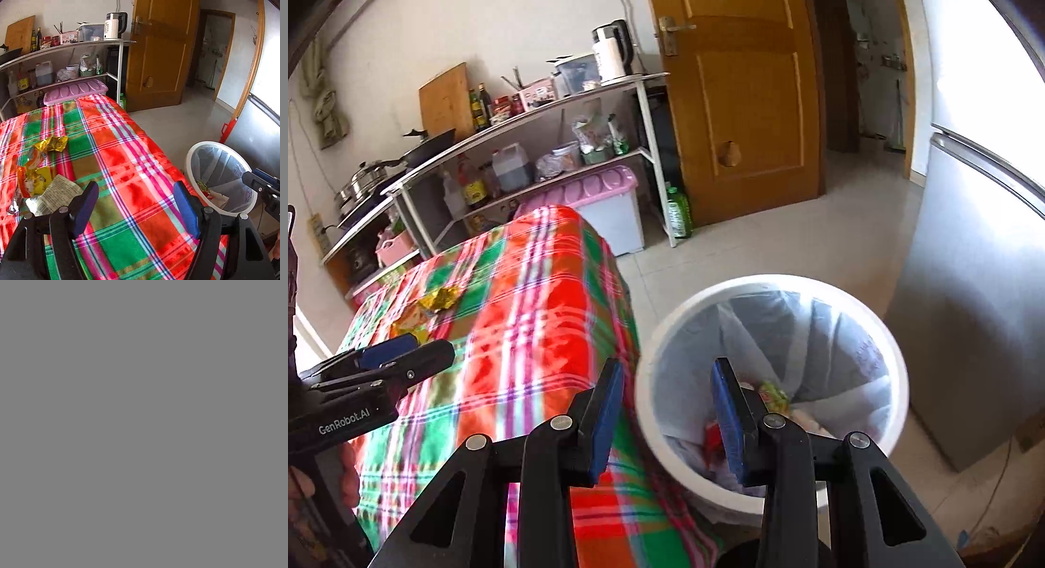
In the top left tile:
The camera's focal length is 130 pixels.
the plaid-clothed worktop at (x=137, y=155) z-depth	227 mm
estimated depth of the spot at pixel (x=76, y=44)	630 mm
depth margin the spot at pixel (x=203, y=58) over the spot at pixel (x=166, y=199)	2271 mm
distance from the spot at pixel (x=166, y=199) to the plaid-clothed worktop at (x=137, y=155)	89 mm
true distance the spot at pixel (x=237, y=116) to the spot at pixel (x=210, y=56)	2581 mm
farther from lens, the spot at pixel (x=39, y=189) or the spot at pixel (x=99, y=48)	the spot at pixel (x=99, y=48)
